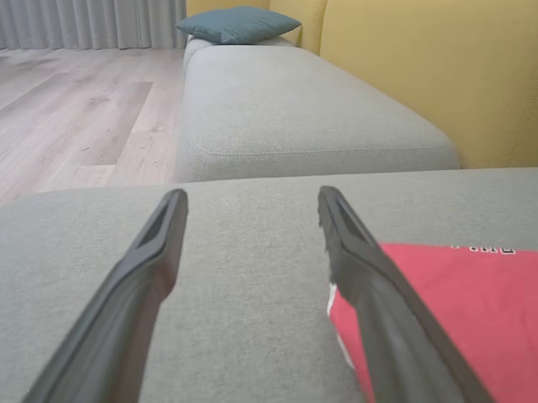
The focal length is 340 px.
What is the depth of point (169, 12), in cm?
338.2
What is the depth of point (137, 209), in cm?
38.4
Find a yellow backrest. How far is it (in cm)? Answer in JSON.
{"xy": [519, 48], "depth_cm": 58.2}
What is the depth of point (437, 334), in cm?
6.1
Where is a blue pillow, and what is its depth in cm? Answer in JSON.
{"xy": [242, 25], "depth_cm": 160.6}
